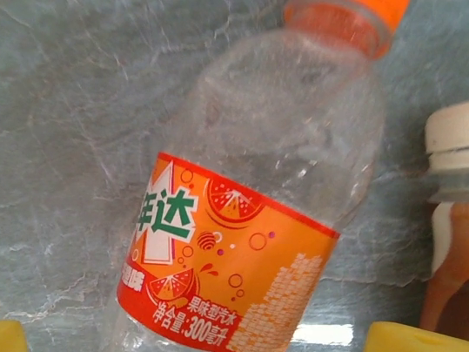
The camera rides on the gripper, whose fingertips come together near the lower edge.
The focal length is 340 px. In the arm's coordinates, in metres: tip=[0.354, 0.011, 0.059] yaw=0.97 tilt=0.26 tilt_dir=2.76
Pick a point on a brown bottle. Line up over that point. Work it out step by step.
Brown bottle: pixel (448, 261)
Where the gripper would land: (194, 336)
Gap right in the image: about 0.078 m
Gap up in the image: about 0.013 m
Image right, in the arm's axes = (cos(yaw), sin(yaw)) = (cos(0.97), sin(0.97)) = (0.565, 0.825)
Image up, in the arm's axes = (-sin(yaw), cos(yaw)) = (-0.825, 0.565)
Move = gap right * image right + gap up * image up = 0.078 * (0.565, 0.825) + 0.013 * (-0.825, 0.565) = (0.033, 0.072) m
New position = tip + move = (0.354, 0.011) + (0.033, 0.072) = (0.387, 0.083) m
Distance to move = sqrt(0.033^2 + 0.072^2) = 0.079 m
Lined up before the move (within 0.02 m)? 0.079 >= 0.02, so no
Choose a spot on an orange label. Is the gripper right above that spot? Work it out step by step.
Orange label: pixel (220, 270)
Where the gripper would land: (194, 336)
Gap right in the image: about 0.007 m
Gap up in the image: about 0.022 m
Image right, in the arm's axes = (cos(yaw), sin(yaw)) = (cos(0.97), sin(0.97)) = (0.565, 0.825)
Image up, in the arm's axes = (-sin(yaw), cos(yaw)) = (-0.825, 0.565)
Move = gap right * image right + gap up * image up = 0.007 * (0.565, 0.825) + 0.022 * (-0.825, 0.565) = (-0.014, 0.018) m
New position = tip + move = (0.354, 0.011) + (-0.014, 0.018) = (0.340, 0.029) m
Distance to move = sqrt((-0.014)^2 + 0.018^2) = 0.023 m
Lined up (within 0.02 m)? 0.023 >= 0.02, so no
